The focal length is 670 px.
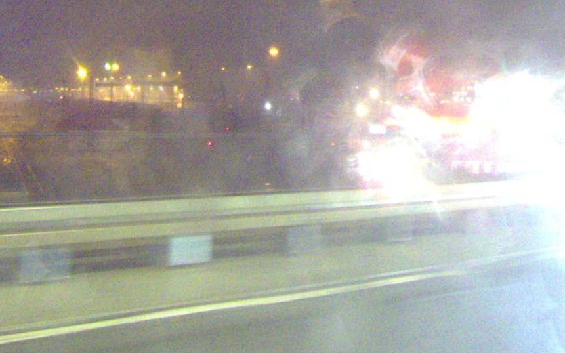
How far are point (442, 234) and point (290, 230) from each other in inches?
83.1

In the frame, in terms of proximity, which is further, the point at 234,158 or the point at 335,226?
the point at 234,158

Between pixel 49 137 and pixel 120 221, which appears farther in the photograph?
pixel 49 137

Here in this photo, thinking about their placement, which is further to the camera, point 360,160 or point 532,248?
point 360,160

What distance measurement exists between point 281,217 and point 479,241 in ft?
8.83

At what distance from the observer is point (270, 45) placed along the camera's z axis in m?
38.6

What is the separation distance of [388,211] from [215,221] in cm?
244

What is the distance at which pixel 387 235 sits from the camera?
25.4ft

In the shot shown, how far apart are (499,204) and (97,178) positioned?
5952mm

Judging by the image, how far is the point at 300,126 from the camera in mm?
10294

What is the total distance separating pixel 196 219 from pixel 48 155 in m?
3.10

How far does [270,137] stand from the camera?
1006cm

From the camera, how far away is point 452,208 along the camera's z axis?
30.8 feet

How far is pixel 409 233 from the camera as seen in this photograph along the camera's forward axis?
26.1ft

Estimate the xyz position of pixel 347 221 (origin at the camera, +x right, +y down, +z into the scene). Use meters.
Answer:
(0.81, 0.52, 8.41)

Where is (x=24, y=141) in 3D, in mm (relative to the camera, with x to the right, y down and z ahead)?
(-3151, -412, 8041)

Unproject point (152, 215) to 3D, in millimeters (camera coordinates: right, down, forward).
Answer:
(-1128, 318, 5776)

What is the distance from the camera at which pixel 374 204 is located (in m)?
7.24

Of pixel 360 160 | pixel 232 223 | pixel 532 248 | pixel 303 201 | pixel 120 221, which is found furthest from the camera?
pixel 360 160

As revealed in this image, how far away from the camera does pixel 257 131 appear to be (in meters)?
9.83

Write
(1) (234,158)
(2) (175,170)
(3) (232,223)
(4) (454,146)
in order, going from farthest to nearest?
(4) (454,146)
(1) (234,158)
(2) (175,170)
(3) (232,223)

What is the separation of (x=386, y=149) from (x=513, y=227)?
3.18 meters

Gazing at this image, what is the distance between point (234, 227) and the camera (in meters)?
6.90
